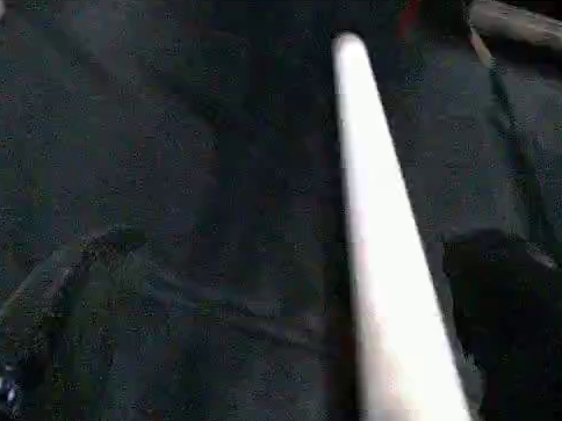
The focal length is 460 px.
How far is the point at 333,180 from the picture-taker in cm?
31.8

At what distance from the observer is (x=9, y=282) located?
21.1cm

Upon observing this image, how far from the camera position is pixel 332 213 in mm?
294

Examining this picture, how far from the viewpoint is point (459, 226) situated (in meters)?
0.309

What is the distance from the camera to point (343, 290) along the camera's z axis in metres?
0.255

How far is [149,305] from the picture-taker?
8.71 inches

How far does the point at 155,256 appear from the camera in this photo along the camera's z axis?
0.791ft
